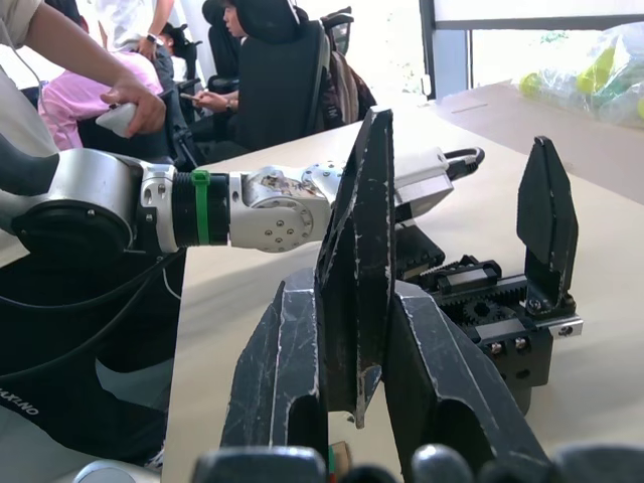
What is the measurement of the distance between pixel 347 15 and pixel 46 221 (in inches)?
38.52

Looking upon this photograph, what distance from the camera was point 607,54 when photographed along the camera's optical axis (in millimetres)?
477

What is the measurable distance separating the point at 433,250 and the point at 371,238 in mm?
155

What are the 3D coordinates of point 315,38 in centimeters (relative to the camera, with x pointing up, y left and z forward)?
(48.2, 2.3, 94.5)

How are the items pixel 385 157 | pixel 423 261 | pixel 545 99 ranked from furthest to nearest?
pixel 545 99 > pixel 423 261 > pixel 385 157

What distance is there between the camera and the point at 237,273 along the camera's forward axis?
36.4 centimetres

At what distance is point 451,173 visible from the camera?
0.801 ft

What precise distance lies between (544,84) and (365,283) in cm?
61.6

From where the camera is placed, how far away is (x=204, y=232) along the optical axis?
0.276 meters

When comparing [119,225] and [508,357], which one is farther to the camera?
[119,225]

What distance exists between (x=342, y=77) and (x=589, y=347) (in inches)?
39.20

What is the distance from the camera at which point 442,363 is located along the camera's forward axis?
2.50 inches

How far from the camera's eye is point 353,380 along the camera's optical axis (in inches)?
3.39

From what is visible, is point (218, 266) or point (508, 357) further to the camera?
point (218, 266)

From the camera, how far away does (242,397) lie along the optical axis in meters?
0.059

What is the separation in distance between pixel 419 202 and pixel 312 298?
17.4 centimetres

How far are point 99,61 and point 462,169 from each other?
0.739 m

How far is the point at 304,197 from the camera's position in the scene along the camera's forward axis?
0.278 m

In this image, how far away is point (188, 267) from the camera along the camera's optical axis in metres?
0.387

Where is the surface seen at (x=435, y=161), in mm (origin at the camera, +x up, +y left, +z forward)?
(45, -65, 233)

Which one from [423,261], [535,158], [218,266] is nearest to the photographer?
[535,158]

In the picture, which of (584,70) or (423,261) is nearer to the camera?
(423,261)

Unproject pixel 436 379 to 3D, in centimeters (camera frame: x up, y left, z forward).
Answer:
(-2.2, -1.7, 6.1)
